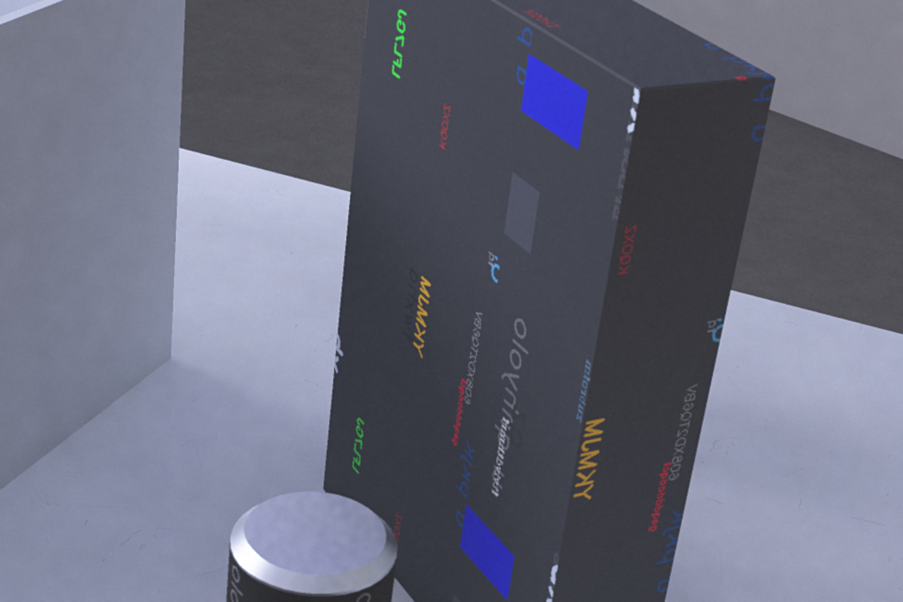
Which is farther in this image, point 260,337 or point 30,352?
point 260,337

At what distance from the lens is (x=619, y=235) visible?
543mm

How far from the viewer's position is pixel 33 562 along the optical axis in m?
0.71

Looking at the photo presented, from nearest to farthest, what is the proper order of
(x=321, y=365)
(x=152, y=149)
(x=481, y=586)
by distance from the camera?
(x=481, y=586), (x=152, y=149), (x=321, y=365)

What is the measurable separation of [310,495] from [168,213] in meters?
0.33

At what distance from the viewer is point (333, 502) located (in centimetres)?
53.6

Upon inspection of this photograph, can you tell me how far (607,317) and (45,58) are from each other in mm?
281

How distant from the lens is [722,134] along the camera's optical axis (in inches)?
21.48

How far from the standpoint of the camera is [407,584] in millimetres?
714

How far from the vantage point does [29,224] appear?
714mm

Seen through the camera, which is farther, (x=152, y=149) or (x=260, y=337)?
(x=260, y=337)

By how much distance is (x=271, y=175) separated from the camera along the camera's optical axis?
1.11 meters

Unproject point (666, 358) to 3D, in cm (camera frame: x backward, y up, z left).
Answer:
(-58.1, -2.0, -7.6)

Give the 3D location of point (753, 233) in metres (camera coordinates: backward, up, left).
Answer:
(-2.978, 0.122, -0.547)

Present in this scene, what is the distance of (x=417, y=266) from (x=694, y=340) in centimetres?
13.2

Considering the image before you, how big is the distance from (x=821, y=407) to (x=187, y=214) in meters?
0.41

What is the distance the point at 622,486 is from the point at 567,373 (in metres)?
0.05

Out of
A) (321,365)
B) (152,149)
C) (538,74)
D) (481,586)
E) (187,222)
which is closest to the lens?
(538,74)

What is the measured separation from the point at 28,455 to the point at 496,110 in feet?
1.01

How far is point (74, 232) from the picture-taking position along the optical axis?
29.55 inches

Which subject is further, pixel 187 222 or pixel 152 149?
pixel 187 222

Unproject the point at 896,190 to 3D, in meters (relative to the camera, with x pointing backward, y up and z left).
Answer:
(-3.250, 0.218, -0.879)

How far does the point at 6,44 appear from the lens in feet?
2.17
